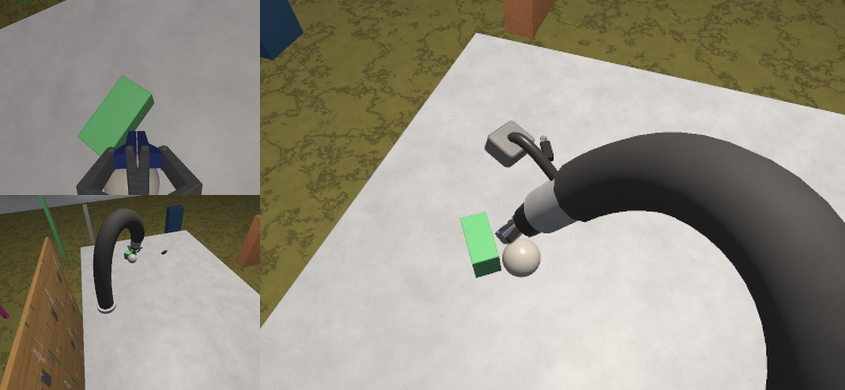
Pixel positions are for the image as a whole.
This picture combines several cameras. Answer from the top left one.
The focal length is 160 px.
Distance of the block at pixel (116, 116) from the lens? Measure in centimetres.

16.5

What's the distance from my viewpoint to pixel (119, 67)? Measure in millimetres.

231

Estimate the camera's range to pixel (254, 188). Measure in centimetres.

16.4

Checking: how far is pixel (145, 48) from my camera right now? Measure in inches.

9.1

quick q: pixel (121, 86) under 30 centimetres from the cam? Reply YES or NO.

YES

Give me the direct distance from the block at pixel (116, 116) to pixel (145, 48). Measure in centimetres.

11.7

